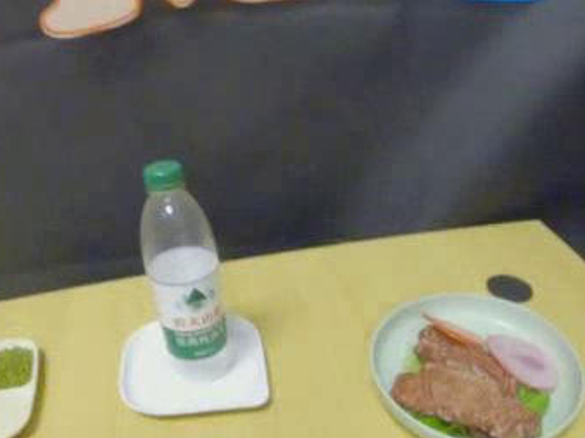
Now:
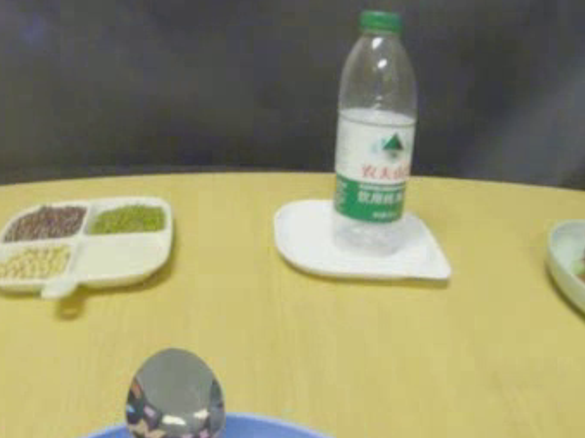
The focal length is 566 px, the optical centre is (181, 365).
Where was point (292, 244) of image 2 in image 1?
[133, 384]
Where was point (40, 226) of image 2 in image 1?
out of view
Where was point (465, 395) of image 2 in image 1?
out of view
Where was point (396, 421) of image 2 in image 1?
out of view
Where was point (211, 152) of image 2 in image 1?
[85, 255]
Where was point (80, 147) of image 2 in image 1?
out of view
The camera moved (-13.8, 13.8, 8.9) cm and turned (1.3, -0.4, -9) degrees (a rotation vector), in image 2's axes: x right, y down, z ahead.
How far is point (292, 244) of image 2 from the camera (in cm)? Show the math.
In image 1: (133, 384)
Lens distortion: too large to triangulate
Depth ~ 46.2 cm
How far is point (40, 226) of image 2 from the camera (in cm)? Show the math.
In image 1: out of view, so can't triangulate
Depth ~ 49.6 cm
